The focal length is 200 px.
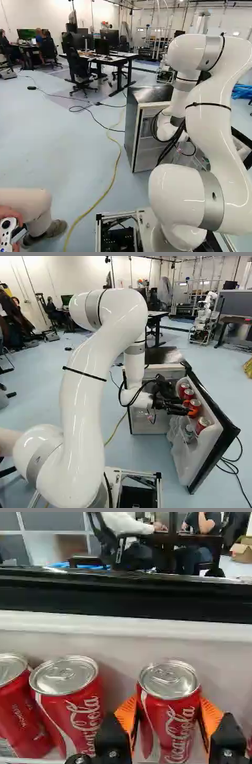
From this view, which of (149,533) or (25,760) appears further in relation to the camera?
(149,533)

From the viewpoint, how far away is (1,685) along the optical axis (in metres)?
0.180

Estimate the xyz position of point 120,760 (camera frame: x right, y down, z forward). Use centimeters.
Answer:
(-0.4, 7.4, 11.7)

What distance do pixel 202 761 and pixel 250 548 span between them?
21.465 feet

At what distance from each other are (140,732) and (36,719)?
100mm

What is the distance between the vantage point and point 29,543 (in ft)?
10.702

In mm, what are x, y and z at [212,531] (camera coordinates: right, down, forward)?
(1057, -1283, 2519)

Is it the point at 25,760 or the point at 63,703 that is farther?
the point at 25,760

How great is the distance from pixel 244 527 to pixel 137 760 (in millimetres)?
7478

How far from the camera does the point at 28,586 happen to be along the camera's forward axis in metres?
0.190

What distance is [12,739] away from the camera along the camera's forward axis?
19.6 centimetres

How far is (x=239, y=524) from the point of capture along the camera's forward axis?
5971mm

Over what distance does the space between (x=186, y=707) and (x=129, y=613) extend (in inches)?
3.61

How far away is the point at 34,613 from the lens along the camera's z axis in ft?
0.647

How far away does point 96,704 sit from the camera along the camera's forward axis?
0.603ft

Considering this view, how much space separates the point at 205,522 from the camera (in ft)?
8.414

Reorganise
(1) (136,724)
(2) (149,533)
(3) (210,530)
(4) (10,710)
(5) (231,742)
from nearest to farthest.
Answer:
(5) (231,742) < (1) (136,724) < (4) (10,710) < (2) (149,533) < (3) (210,530)

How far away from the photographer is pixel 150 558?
7.017 ft

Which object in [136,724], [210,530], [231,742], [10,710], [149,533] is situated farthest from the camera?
[210,530]

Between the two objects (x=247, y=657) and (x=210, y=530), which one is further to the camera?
(x=210, y=530)

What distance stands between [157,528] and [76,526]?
190.2 centimetres

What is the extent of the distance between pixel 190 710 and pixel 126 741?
5.7cm

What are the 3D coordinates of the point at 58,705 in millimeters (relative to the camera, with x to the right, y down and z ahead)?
(-53, 55, 170)
